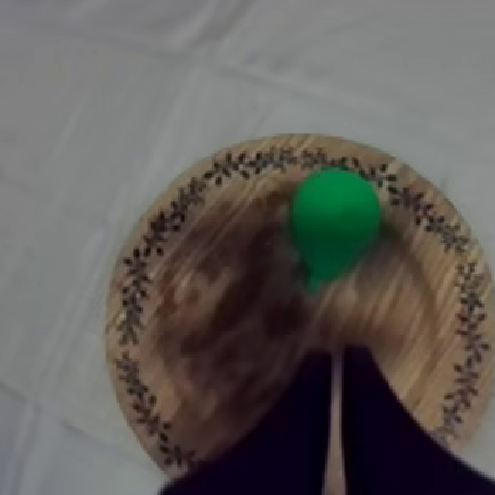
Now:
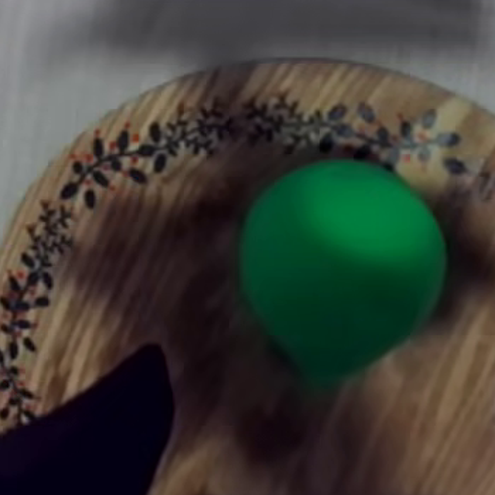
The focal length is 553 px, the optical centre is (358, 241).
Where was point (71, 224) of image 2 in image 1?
[205, 191]
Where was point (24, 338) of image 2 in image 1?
[157, 246]
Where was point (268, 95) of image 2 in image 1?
[313, 148]
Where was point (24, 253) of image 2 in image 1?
[173, 201]
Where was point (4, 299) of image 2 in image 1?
[153, 223]
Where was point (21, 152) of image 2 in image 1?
[182, 156]
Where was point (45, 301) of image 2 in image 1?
[177, 228]
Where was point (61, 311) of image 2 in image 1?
[184, 235]
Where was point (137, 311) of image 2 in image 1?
[227, 241]
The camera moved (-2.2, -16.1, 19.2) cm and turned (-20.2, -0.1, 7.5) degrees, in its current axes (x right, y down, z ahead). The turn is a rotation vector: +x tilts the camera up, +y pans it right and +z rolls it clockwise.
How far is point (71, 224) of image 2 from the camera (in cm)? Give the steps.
Match in image 1: (205, 191)
Lens distortion: too large to triangulate
Depth by eye ≈ 19.6 cm
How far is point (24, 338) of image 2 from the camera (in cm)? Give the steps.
Match in image 1: (157, 246)
Lens distortion: too large to triangulate
Depth by eye ≈ 20.3 cm
